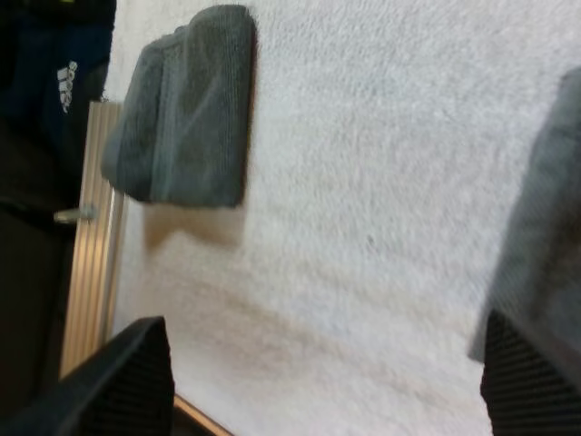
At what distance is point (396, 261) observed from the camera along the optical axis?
33.8 centimetres

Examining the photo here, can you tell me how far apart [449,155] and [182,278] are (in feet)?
0.928

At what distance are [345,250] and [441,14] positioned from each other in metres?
0.153

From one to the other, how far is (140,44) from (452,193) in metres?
0.392

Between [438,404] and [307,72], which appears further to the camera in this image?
[307,72]

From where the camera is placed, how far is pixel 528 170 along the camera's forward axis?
280 millimetres

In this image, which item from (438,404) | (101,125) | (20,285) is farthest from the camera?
(20,285)

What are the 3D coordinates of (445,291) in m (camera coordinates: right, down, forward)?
(0.084, 0.037, 0.314)

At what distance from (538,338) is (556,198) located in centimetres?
19.1

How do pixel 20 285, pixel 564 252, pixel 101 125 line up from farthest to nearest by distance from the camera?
pixel 20 285, pixel 101 125, pixel 564 252

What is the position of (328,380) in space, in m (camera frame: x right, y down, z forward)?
(0.021, 0.104, 0.375)

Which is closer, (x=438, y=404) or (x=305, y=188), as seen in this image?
(x=438, y=404)

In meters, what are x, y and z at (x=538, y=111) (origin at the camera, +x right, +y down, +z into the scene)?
(0.120, -0.057, 0.277)

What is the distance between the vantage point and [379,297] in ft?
1.136

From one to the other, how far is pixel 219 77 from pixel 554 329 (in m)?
0.285

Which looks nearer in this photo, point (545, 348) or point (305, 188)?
point (545, 348)

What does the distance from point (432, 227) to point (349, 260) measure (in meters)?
0.066

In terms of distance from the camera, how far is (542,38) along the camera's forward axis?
0.275 meters

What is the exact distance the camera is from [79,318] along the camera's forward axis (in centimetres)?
63.3

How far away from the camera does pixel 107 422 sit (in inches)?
3.23

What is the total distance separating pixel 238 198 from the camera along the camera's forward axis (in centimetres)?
44.0

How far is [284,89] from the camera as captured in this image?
41.1cm

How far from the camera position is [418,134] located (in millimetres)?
327
